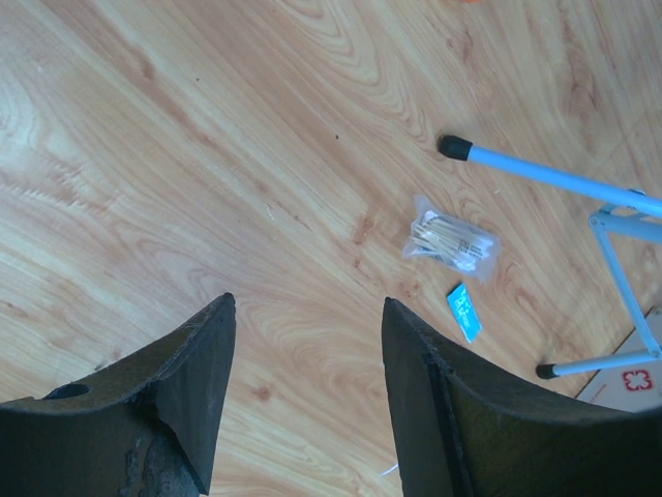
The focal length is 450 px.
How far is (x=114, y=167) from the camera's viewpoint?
0.929 ft

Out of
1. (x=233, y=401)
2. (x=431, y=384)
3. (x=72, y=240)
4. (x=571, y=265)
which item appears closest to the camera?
(x=431, y=384)

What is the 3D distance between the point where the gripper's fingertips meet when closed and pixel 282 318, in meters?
0.235

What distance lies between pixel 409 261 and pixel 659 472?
39.6 centimetres

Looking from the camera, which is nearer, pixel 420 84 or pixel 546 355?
pixel 420 84

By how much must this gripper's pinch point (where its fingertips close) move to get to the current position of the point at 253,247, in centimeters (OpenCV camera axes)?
(-5.2, -1.9, 19.9)

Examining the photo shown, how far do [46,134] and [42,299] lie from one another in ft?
0.349

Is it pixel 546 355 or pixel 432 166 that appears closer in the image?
pixel 432 166

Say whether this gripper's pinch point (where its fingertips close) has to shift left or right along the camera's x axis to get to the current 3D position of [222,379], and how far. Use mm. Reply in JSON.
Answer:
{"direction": "left", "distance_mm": 23}

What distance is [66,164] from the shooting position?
0.884 ft

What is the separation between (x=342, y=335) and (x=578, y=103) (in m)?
0.354

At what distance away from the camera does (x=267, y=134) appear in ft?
1.075

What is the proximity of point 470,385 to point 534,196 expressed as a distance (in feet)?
1.527

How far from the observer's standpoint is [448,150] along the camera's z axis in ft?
1.309

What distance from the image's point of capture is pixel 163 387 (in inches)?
2.96

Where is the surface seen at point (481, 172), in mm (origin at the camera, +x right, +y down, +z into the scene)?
(147, -74, 445)

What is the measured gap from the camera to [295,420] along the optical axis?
0.416 m

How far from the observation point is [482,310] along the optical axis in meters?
0.504

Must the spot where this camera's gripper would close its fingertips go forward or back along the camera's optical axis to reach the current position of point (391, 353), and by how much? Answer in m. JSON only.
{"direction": "back", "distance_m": 0.020}

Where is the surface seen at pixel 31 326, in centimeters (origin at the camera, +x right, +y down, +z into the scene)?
(-19.8, 5.2, 28.4)

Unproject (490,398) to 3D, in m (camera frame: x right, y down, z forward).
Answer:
(0.025, 0.024, 0.072)

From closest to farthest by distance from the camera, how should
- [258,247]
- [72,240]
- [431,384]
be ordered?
[431,384], [72,240], [258,247]

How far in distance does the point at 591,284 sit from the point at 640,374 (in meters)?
0.165

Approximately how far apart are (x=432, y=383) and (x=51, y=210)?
10.74 inches

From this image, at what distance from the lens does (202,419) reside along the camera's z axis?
3.96 inches

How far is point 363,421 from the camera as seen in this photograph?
18.15 inches

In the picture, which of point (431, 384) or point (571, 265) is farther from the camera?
point (571, 265)
